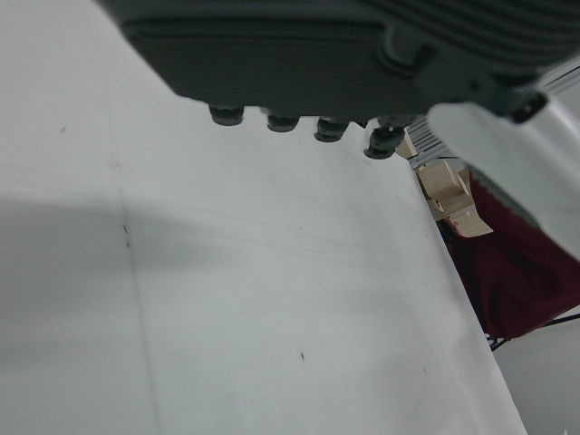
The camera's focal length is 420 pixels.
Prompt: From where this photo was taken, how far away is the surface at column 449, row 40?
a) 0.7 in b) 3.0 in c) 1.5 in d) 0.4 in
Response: b) 3.0 in

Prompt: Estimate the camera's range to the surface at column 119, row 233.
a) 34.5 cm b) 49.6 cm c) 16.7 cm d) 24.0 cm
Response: a) 34.5 cm

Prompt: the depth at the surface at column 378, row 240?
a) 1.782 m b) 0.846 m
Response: b) 0.846 m

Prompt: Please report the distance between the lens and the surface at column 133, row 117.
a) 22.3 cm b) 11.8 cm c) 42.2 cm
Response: c) 42.2 cm

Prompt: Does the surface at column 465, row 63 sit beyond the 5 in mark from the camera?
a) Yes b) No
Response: b) No

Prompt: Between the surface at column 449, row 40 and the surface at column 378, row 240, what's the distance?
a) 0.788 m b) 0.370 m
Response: a) 0.788 m

